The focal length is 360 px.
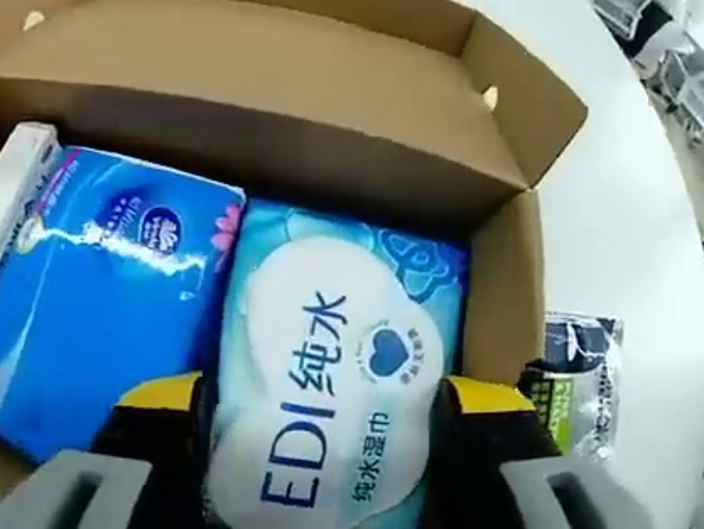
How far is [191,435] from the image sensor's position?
77 mm

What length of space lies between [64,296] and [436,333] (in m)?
0.136

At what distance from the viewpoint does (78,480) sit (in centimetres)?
4.8

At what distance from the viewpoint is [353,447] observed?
0.349ft

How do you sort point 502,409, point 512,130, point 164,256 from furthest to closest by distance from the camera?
point 512,130 > point 164,256 > point 502,409

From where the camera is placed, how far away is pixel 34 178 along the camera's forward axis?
0.106 m

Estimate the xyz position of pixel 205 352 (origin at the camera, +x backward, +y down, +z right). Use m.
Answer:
(-0.109, 0.030, -0.048)

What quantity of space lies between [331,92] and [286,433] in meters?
0.122

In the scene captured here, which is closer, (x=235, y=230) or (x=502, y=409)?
(x=502, y=409)

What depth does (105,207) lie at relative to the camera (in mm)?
111

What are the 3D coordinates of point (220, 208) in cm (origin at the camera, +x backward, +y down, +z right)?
(-12.4, -2.0, -4.8)

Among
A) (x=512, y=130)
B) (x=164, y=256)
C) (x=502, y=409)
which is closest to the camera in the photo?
(x=502, y=409)

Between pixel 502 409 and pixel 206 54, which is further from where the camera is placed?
pixel 206 54

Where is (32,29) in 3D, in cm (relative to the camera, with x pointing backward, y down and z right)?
(-11.8, -14.5, -20.1)

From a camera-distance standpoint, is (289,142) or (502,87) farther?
(502,87)

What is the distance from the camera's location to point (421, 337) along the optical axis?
123 millimetres

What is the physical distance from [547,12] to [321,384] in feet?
1.924

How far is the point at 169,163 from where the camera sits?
0.429 feet

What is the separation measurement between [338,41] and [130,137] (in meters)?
0.121

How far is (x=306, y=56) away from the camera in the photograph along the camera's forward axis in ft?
0.469

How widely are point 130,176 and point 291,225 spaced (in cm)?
6.8

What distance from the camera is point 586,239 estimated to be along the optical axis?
9.41 inches

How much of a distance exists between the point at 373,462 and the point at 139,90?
0.503ft
